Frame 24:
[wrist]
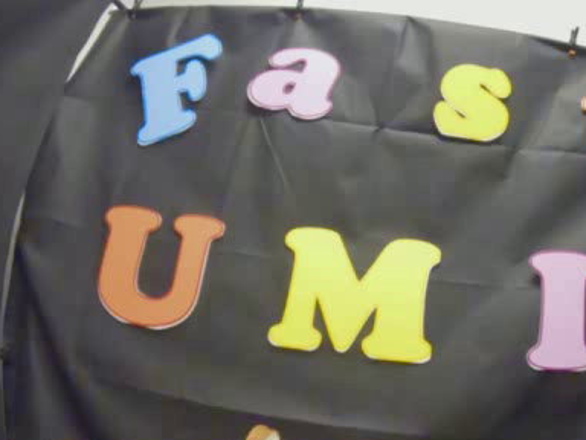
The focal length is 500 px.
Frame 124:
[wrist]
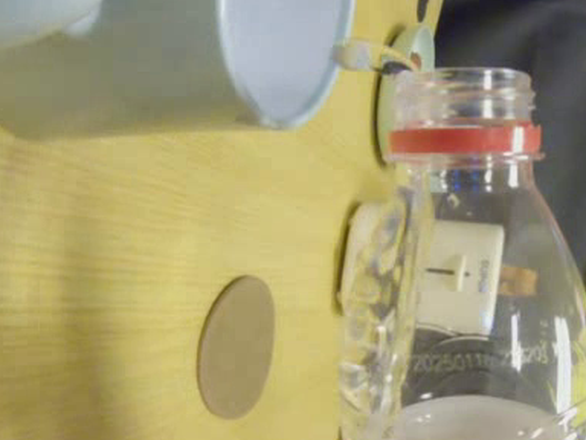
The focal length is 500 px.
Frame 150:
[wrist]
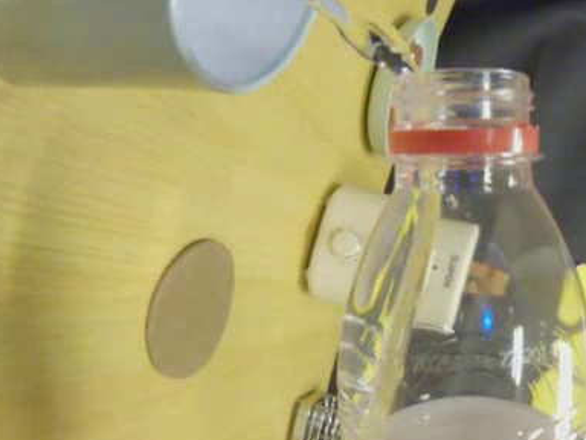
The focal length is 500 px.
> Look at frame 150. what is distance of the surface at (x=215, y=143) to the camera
Approx. 13.3 in.
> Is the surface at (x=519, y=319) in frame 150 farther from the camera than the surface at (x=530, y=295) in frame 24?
No.
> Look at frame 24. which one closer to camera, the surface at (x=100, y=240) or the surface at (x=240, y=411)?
The surface at (x=240, y=411).
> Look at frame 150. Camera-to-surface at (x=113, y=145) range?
Approx. 10.1 in.
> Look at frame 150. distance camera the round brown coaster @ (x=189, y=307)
Approx. 13.3 in.
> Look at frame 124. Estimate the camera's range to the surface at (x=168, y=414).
Approx. 10.7 in.
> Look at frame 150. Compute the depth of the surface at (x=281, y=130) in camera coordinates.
Approx. 16.1 in.
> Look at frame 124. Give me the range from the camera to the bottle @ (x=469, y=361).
Approx. 3.4 in.
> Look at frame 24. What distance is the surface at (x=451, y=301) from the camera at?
Approx. 38.8 in.
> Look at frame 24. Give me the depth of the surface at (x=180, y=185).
Approx. 49.6 in.
